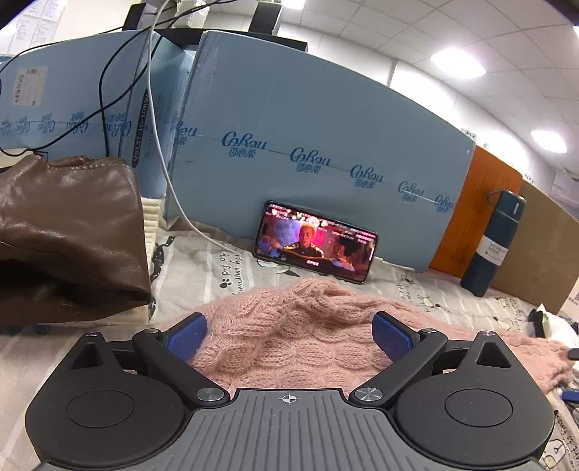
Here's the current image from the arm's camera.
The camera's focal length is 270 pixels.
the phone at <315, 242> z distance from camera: 348 millimetres
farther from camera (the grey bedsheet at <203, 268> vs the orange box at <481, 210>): the orange box
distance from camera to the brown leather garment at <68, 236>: 127 millimetres
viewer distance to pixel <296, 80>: 283 millimetres
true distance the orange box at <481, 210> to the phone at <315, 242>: 399 millimetres
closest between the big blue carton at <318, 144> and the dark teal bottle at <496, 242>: the big blue carton
